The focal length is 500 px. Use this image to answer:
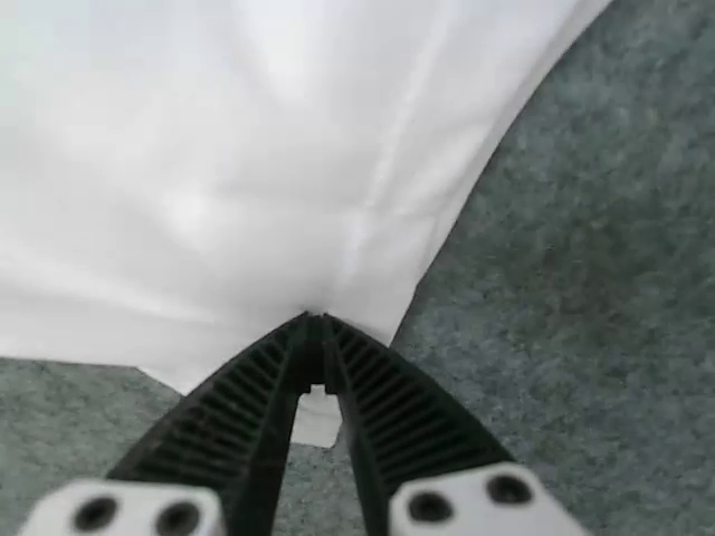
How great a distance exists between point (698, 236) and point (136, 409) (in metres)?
0.162

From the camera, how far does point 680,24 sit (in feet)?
0.339

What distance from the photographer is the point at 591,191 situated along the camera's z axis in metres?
0.121

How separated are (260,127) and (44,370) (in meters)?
0.100

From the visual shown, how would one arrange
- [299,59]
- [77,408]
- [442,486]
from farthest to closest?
[77,408] → [299,59] → [442,486]

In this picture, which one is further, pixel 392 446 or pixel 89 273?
pixel 89 273

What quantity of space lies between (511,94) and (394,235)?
4.1cm

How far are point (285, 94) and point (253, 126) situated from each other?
0.011 metres

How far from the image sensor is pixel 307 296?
0.446ft

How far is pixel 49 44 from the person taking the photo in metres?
0.109

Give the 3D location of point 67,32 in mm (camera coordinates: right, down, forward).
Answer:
(-64, -51, 108)

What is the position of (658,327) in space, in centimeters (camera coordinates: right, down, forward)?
(7.7, 1.6, 13.4)

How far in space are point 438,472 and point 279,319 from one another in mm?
71

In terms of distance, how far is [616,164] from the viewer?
0.386ft

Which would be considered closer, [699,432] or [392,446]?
[392,446]

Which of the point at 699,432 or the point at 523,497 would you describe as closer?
the point at 523,497

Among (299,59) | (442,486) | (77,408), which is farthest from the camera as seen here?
(77,408)

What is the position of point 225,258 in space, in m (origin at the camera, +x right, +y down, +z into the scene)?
(-0.037, -0.003, 0.131)

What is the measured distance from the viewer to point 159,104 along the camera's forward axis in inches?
4.55

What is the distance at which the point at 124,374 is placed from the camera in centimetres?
14.9

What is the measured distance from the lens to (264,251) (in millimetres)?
130

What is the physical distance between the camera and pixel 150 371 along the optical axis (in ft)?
0.483

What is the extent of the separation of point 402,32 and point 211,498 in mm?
94
